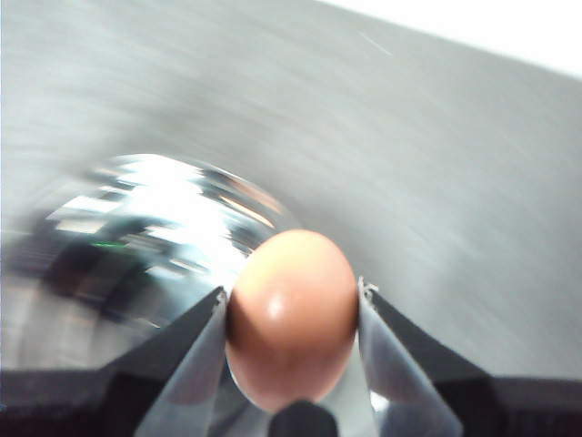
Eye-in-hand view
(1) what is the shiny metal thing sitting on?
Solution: a grey surface
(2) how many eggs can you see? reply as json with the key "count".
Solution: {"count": 1}
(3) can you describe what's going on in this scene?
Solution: a gripper is holding something smooth, rounded and orange-brown between its two fingers. behind it there's a blurry, shiny metallic object on a grey surface, with a bright white area at the top right.
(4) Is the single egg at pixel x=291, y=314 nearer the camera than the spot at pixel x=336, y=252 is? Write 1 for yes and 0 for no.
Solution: 1
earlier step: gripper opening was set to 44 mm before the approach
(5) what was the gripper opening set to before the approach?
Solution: it was set to 44 mm.
